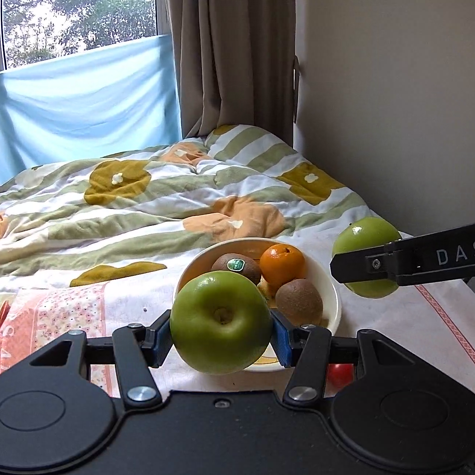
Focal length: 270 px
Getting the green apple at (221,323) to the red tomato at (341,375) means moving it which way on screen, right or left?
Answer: Right
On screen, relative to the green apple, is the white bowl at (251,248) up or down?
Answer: Up
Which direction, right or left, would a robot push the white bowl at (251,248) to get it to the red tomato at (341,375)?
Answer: Right
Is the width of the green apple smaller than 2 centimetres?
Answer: No
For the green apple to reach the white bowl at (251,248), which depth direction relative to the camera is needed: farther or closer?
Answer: Farther
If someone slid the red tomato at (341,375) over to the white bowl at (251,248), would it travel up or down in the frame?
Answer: Up
